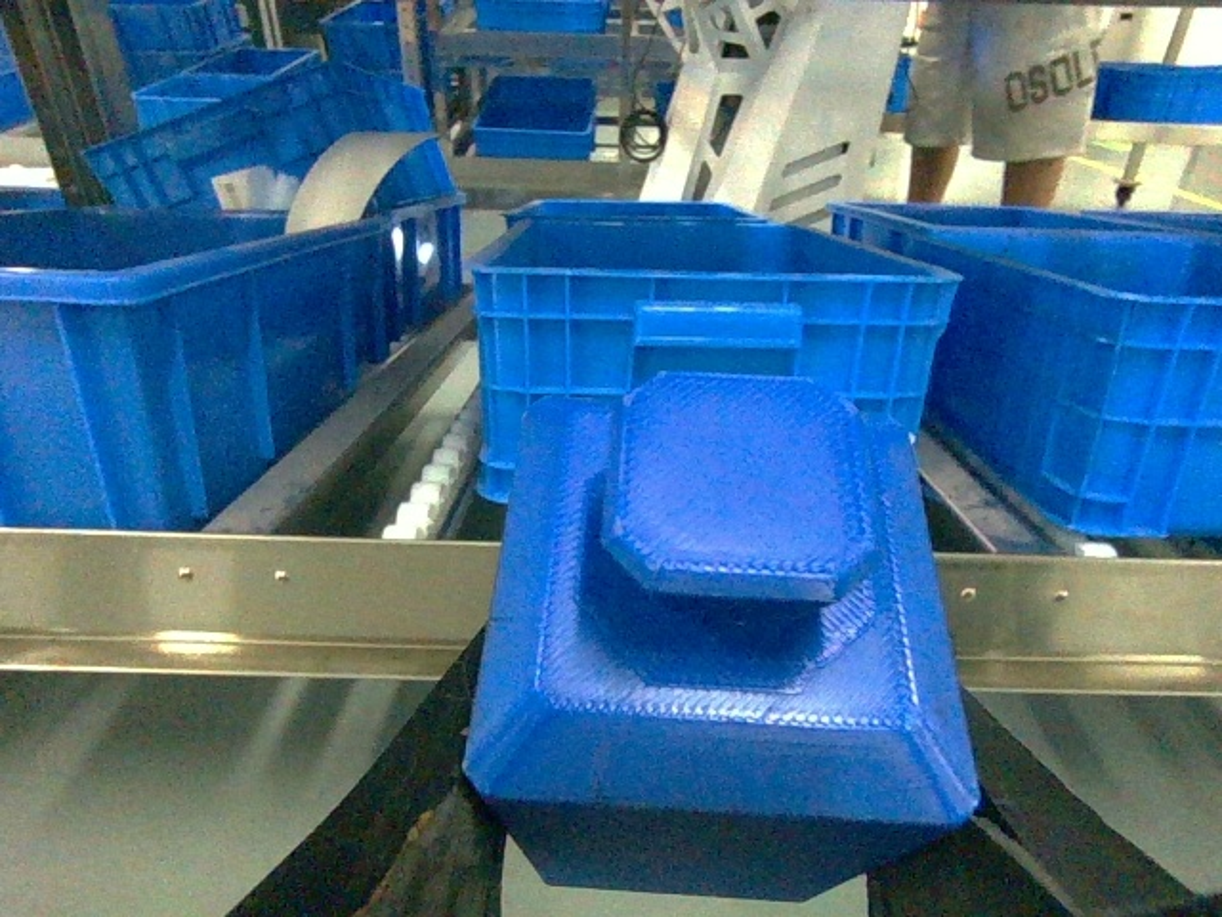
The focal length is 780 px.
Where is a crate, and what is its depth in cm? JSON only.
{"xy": [592, 306], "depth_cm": 48.4}
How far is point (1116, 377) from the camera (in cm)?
49.2
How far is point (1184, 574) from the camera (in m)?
0.478
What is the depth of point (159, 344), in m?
0.441
